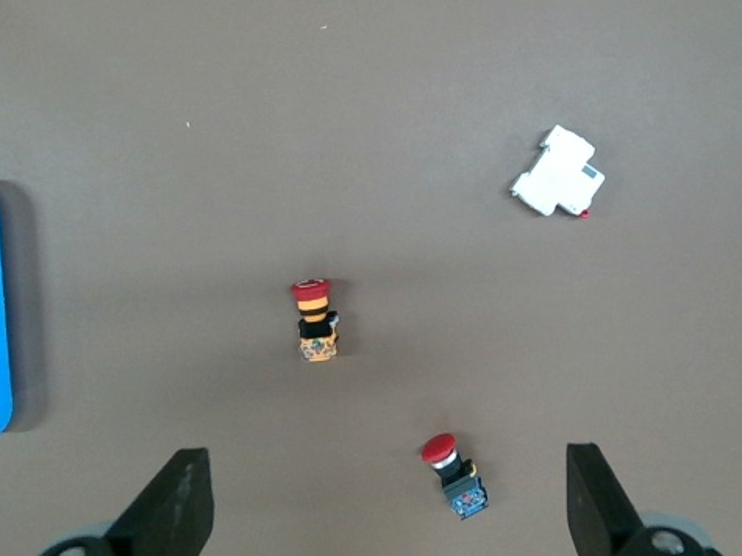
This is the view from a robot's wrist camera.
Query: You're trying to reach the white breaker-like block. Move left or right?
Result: right
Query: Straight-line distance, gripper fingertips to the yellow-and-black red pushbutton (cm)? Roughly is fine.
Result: 44
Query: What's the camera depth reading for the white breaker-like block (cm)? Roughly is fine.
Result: 56
